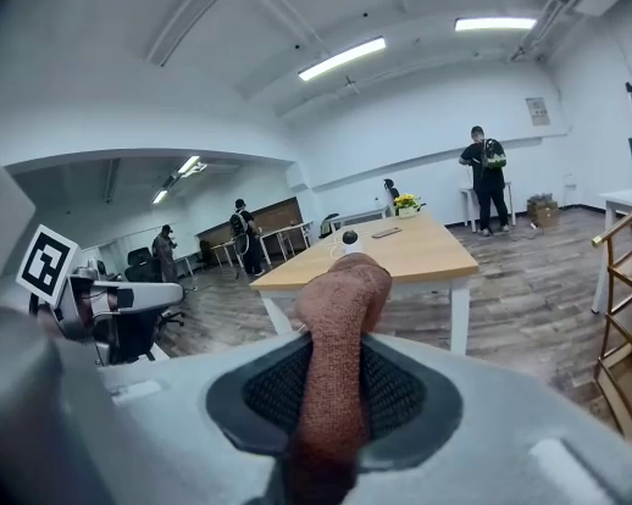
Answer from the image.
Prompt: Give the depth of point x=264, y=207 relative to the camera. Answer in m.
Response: ~4.780 m

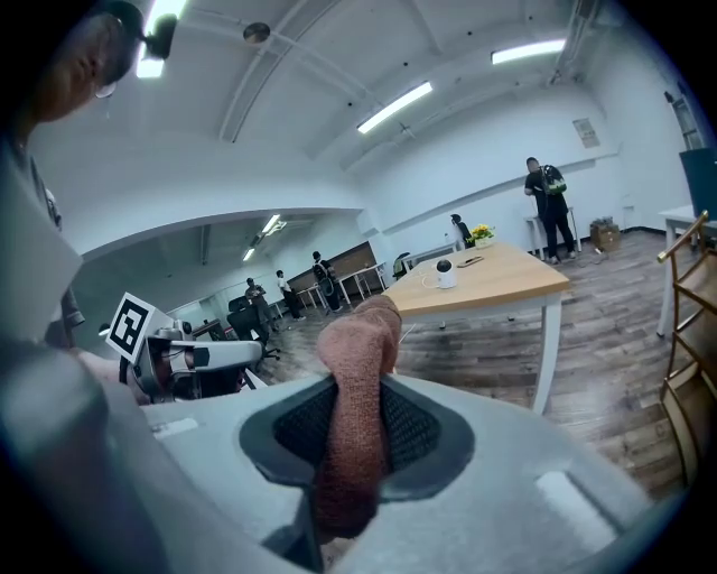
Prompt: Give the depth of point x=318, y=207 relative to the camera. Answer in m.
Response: ~2.748 m

